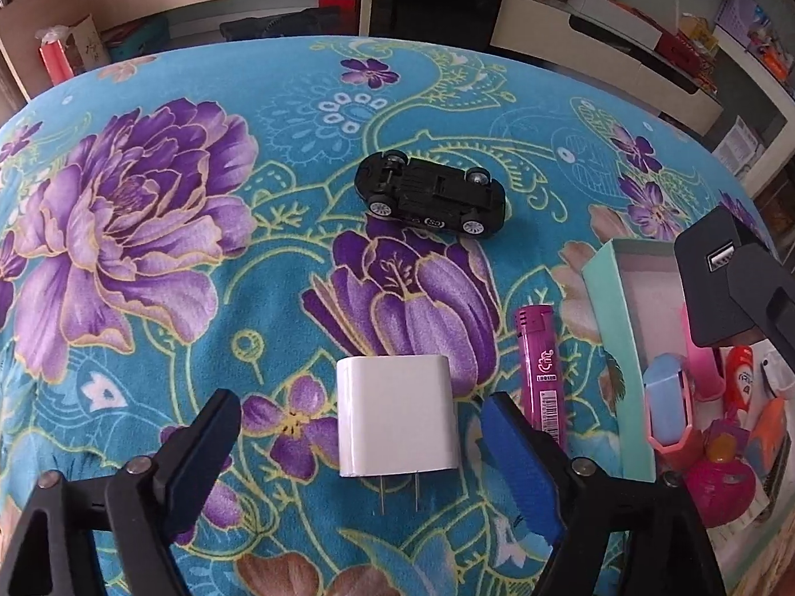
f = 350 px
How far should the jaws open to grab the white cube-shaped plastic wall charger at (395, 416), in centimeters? 4.1 centimeters
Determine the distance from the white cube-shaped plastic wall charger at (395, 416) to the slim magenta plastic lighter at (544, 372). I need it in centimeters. 7.3 centimeters
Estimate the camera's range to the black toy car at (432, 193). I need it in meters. 0.157 meters
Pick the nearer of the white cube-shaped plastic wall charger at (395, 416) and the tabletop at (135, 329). The white cube-shaped plastic wall charger
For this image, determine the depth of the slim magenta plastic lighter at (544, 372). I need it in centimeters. 13.5 centimeters
